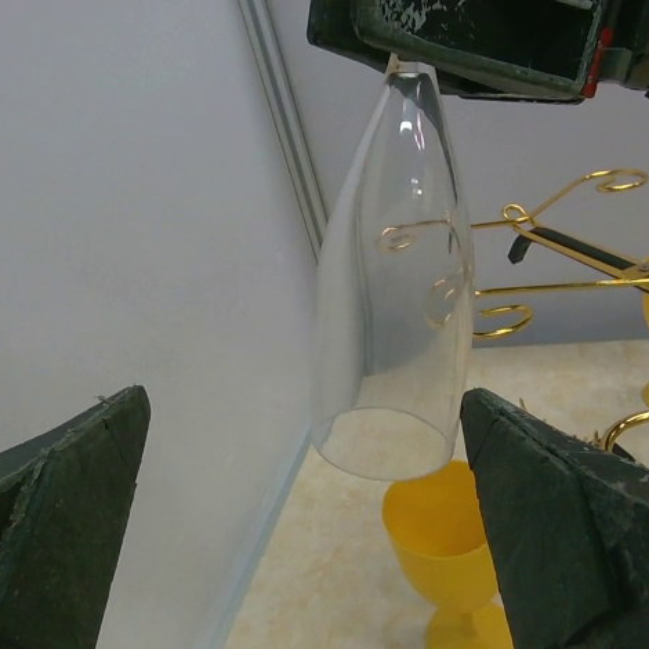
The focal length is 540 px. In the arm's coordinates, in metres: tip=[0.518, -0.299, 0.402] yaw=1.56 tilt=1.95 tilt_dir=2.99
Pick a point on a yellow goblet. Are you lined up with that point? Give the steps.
Yellow goblet: at (434, 524)
Spot straight below the gripper: below the image
Offset right in the image: about 0.014 m
Offset up in the image: about 0.172 m
Image right, in the arm's axes = (cos(yaw), sin(yaw)) = (cos(1.56), sin(1.56)) = (0.011, 1.000)
Image up, in the arm's axes = (-sin(yaw), cos(yaw)) = (-1.000, 0.011)
Move = offset right * image right + offset up * image up = 0.014 * (0.011, 1.000) + 0.172 * (-1.000, 0.011) = (-0.172, 0.016) m
Goal = tip + move = (0.518, -0.299) + (-0.172, 0.016) = (0.346, -0.283) m
Distance to move = sqrt((-0.172)^2 + 0.016^2) = 0.173 m
Lined up (within 0.02 m)? 0.173 >= 0.02, so no
